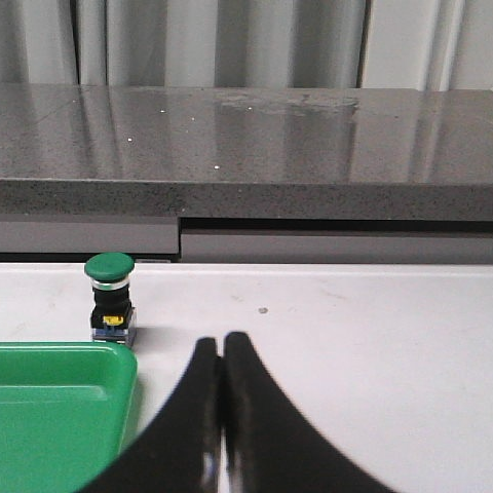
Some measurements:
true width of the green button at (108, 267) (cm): 3.7
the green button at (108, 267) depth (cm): 39.4
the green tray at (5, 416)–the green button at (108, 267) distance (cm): 12.5
